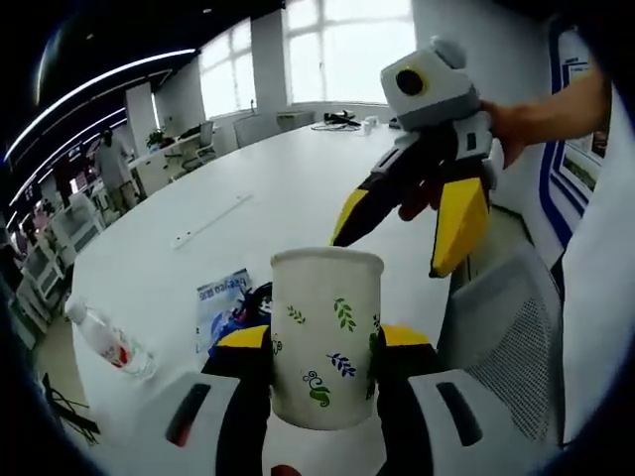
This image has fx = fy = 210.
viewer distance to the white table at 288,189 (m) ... 0.623
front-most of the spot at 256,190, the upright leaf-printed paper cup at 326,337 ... upright leaf-printed paper cup at 326,337
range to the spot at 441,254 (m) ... 0.082
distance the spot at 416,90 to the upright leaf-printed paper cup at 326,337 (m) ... 0.172
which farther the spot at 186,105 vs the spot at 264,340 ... spot at 186,105
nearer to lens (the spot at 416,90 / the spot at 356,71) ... spot at 416,90
